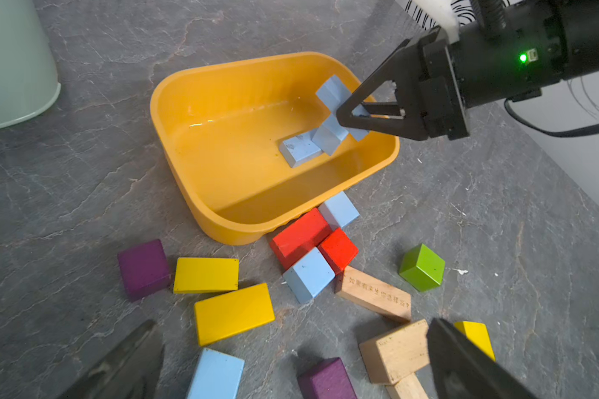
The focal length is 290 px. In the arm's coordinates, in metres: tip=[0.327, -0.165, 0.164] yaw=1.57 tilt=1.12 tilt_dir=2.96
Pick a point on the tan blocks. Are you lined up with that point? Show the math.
Tan blocks: at (374, 295)
Spot straight below the gripper: (227, 352)
Gap right in the image ≈ 0.135 m
Gap up in the image ≈ 0.047 m
Image right, in the arm's axes = (cos(yaw), sin(yaw)) = (cos(1.57), sin(1.57)) = (0.001, 1.000)
Image up, in the arm's axes = (-sin(yaw), cos(yaw)) = (-1.000, 0.001)
Move = gap right × image right + gap up × image up = 0.135 × (0.001, 1.000) + 0.047 × (-1.000, 0.001) = (-0.047, 0.135) m
New position = tip + move = (0.327, -0.165) + (-0.047, 0.135) = (0.280, -0.030) m
Distance to move = √((-0.047)² + 0.135²) = 0.143 m
Lined up (within 0.02 m)? 0.143 ≥ 0.02, so no
